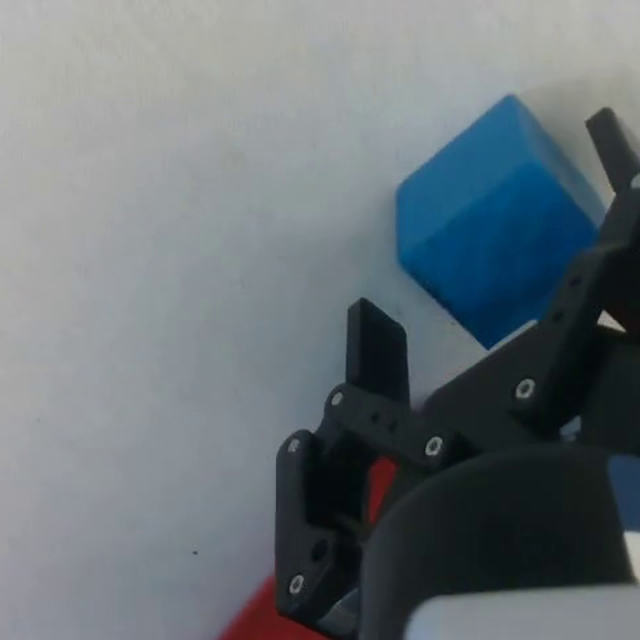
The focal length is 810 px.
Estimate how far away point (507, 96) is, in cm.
25.3
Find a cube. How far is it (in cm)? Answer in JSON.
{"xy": [498, 239], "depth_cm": 23.4}
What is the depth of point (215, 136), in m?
0.267
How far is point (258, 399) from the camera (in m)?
0.330
